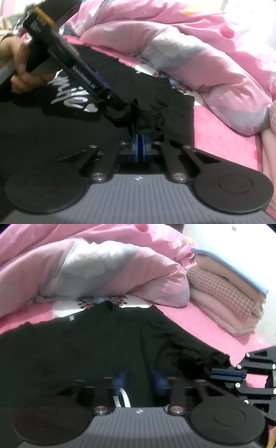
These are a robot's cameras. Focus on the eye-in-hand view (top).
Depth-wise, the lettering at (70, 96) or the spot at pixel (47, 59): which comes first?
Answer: The spot at pixel (47, 59)
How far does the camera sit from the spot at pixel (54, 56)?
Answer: About 12.0 cm
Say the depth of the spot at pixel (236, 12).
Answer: About 134.7 cm
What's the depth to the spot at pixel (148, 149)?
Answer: About 9.4 cm
